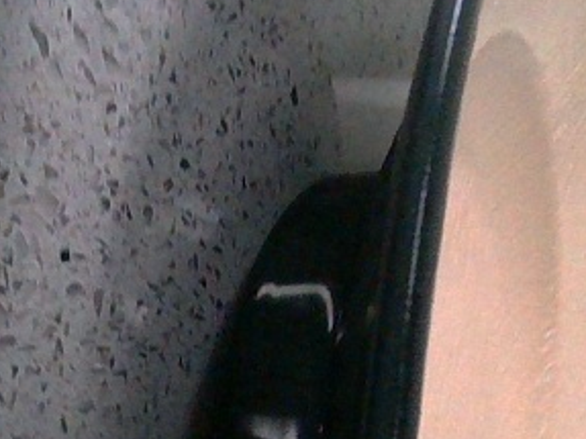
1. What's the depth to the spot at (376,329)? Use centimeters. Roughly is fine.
8 centimeters
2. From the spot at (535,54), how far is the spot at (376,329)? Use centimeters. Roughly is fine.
13 centimeters
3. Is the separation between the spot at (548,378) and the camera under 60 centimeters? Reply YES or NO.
YES
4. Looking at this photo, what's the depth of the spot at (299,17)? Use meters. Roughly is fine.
0.16 meters
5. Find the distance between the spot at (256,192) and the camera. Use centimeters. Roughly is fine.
15 centimeters
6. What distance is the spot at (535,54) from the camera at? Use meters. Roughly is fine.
0.19 meters
